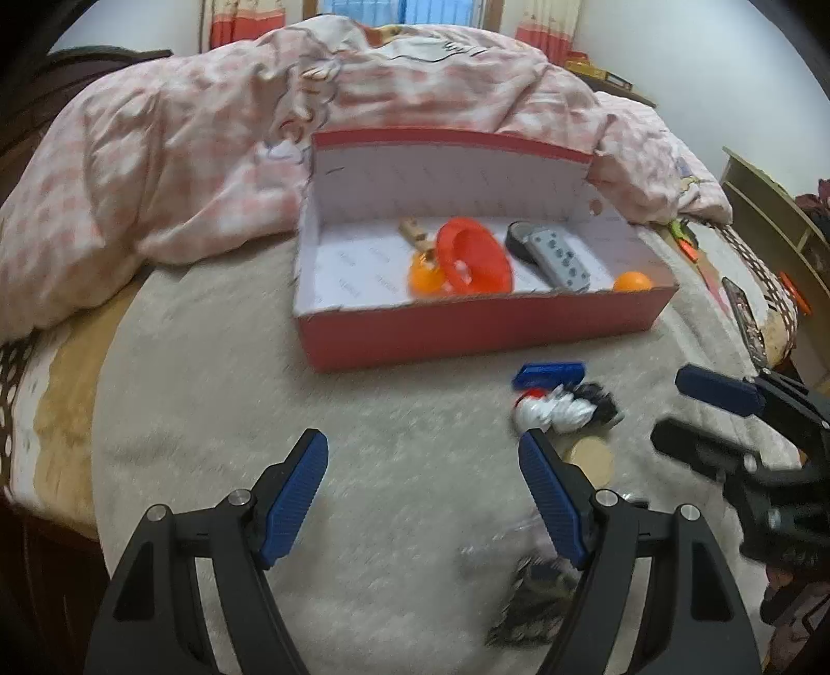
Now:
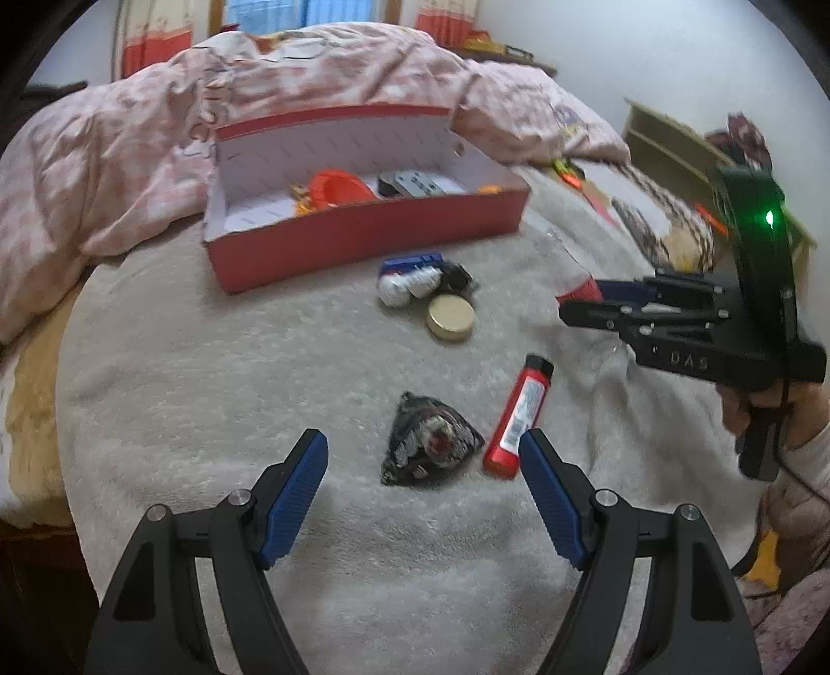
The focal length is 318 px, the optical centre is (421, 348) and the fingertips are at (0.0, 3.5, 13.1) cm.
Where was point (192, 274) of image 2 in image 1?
[272, 324]
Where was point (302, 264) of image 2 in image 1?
[421, 353]
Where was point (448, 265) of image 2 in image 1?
[597, 394]
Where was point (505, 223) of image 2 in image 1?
[644, 321]
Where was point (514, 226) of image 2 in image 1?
[650, 324]
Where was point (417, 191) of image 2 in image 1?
[555, 262]
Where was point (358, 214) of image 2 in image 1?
[497, 307]
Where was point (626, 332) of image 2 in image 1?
[740, 495]
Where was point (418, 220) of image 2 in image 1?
[563, 318]
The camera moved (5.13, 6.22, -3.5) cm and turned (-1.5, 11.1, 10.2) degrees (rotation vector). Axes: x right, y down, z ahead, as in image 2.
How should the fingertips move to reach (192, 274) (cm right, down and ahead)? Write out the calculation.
Match in image 1: (272, 324)
Lens distortion: too large to triangulate
Estimated depth ≈ 20.9 cm
Right of the camera ≈ -19.0 cm
Down from the camera ≈ -6.1 cm
Offset = (right, down, depth) - fingertips = (-19.0, -6.1, 20.9) - (0.0, 3.5, 13.1) = (-19.0, -9.6, 7.8) cm
Between the fingers? no
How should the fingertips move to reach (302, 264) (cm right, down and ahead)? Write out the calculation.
Match in image 1: (421, 353)
Lens distortion: too large to triangulate
Estimated depth ≈ 21.4 cm
Right of the camera ≈ -8.6 cm
Down from the camera ≈ -6.1 cm
Offset = (right, down, depth) - fingertips = (-8.6, -6.1, 21.4) - (0.0, 3.5, 13.1) = (-8.6, -9.6, 8.3) cm
Between the fingers? no
